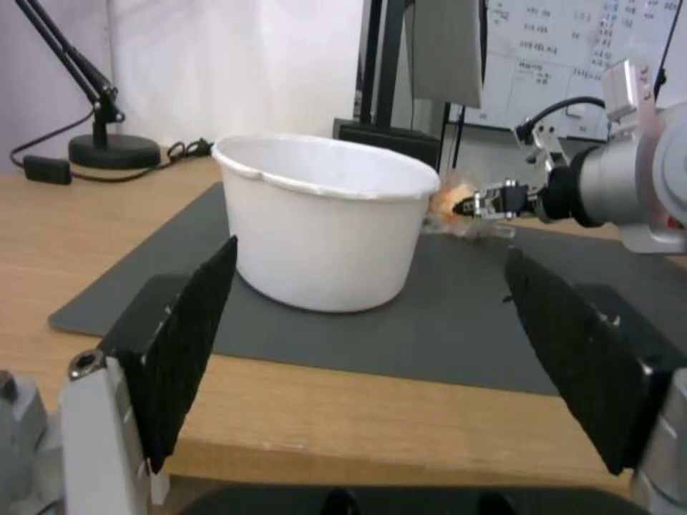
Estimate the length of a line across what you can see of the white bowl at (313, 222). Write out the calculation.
Physical size ≈ 17.1 cm
Opposite edges: (227, 210), (416, 238)
Size in the image = √((416 - 227)² + (238 - 210)²) = 191 px
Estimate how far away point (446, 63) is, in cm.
177.5
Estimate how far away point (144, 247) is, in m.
0.365
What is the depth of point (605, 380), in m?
0.086
